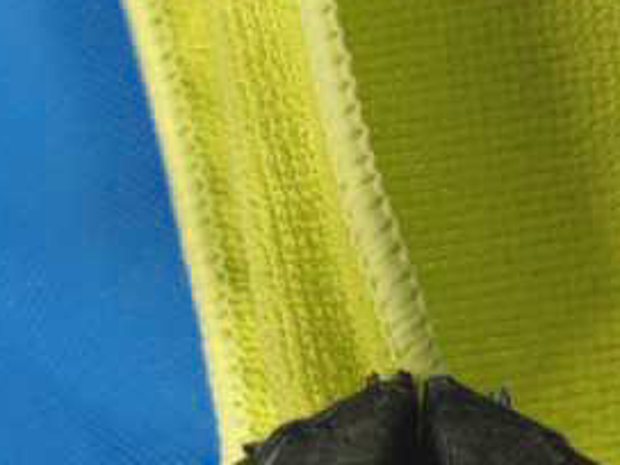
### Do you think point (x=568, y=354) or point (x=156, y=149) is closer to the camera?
point (x=568, y=354)

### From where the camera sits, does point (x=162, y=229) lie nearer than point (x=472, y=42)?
no

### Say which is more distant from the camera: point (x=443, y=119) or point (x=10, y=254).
point (x=10, y=254)

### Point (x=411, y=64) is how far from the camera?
about 0.200 m

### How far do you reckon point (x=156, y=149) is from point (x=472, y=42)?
about 0.059 m

